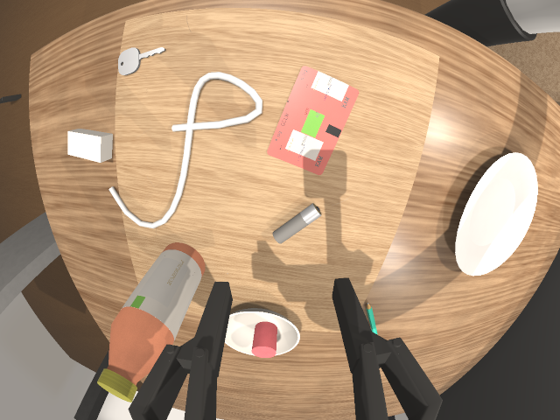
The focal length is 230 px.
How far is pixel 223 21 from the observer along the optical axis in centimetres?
15.1

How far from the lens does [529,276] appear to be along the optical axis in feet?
0.889

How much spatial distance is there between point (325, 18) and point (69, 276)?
270.5 cm

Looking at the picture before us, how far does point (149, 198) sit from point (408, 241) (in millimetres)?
295

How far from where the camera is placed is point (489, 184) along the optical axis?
0.197 meters

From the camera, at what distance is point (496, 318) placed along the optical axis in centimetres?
31.9

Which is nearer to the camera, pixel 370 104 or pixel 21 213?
pixel 370 104

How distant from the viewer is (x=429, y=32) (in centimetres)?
14.2

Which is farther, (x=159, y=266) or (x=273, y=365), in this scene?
(x=273, y=365)

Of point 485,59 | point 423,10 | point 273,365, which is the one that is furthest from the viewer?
point 423,10

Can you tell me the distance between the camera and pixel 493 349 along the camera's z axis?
0.379 metres

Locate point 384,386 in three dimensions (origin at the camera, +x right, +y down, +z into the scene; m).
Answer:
(0.261, 0.440, 0.415)

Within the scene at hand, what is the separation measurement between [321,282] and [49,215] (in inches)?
17.10

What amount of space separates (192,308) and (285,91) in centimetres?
29.7

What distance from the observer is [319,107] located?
182mm

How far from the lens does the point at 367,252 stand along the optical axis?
24.2 cm

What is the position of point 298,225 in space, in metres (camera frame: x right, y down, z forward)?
(0.018, 0.014, 0.214)
